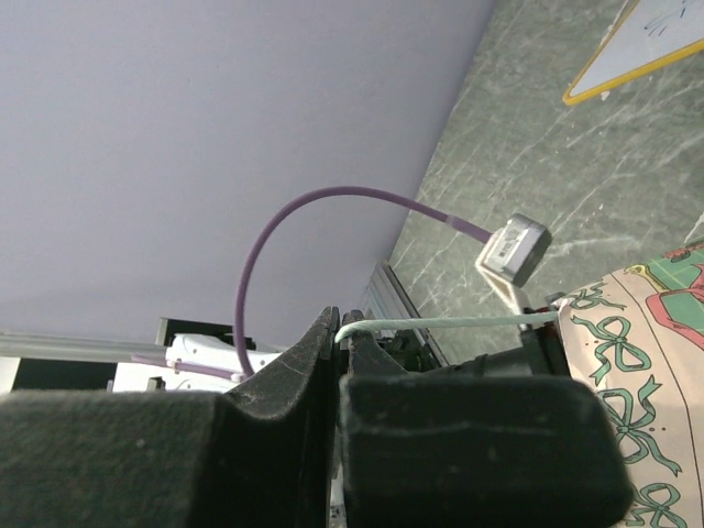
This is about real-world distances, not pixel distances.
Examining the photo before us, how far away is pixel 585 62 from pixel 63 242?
0.878 m

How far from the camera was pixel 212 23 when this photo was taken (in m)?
0.665

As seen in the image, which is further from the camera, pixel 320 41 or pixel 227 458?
pixel 320 41

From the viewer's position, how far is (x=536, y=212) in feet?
1.878

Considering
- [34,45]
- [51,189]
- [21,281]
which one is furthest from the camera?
[21,281]

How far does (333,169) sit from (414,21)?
29.4 cm

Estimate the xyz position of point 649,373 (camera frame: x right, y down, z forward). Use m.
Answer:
(0.136, 0.053, 0.202)

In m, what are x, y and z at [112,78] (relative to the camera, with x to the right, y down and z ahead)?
(-0.385, -0.284, 0.666)

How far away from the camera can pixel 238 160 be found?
78.0cm

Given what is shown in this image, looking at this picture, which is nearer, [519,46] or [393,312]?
[519,46]

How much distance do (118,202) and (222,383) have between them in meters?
0.522

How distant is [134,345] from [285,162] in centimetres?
50.9

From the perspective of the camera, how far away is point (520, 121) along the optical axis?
0.626 metres

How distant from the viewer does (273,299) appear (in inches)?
37.56

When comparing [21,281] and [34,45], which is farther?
[21,281]

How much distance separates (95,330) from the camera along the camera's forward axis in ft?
2.889

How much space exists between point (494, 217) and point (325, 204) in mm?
355

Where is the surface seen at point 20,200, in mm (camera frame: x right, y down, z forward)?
(-572, -101, 720)

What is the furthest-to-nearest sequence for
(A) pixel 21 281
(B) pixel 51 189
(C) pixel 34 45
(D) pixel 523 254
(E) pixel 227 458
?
(A) pixel 21 281, (B) pixel 51 189, (C) pixel 34 45, (D) pixel 523 254, (E) pixel 227 458

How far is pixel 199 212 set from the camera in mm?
810

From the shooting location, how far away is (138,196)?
0.766 meters

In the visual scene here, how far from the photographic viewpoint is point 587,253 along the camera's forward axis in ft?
1.603

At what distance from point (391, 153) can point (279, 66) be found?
0.261 m
